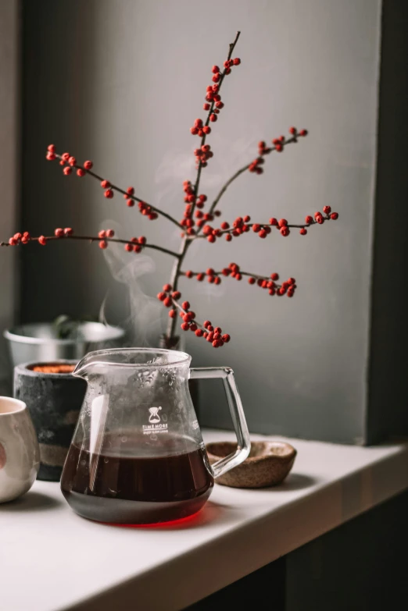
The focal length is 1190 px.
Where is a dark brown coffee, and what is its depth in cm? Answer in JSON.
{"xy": [136, 484], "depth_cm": 88.1}
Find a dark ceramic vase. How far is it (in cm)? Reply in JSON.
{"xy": [50, 410], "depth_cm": 100.8}
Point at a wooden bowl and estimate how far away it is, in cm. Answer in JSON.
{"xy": [255, 464], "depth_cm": 98.7}
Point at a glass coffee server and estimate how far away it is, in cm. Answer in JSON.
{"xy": [144, 438], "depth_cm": 90.0}
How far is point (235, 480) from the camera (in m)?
0.999
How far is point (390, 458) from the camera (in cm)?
110.8
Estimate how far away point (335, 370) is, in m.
1.145
